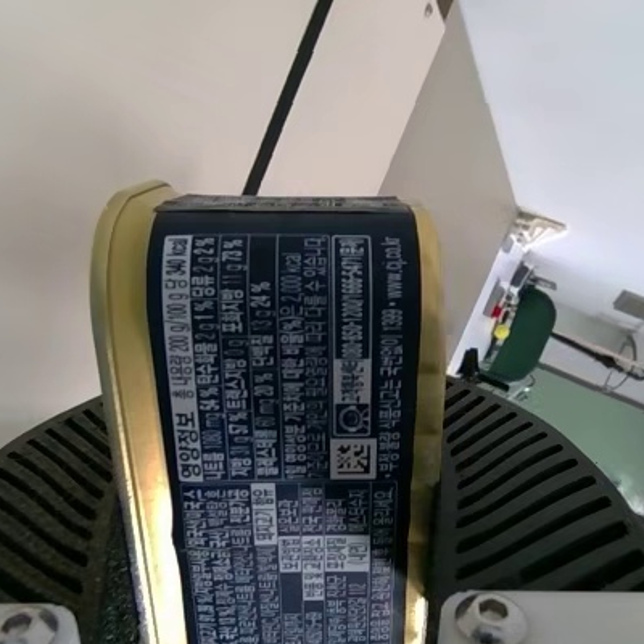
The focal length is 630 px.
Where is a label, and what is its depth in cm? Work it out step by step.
Position in the image: (285, 313)
Edges: (165, 445), (411, 445)
Span in the image = 411 - 165 = 246 px
True span ~ 3.7 cm
Distance from the camera = focal length * true span / span in the image = 630 * 3.7 / 246 = 9.5 cm
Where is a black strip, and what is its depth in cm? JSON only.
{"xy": [276, 127], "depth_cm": 60.8}
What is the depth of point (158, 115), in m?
0.47
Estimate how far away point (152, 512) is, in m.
0.10
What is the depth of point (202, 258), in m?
0.09
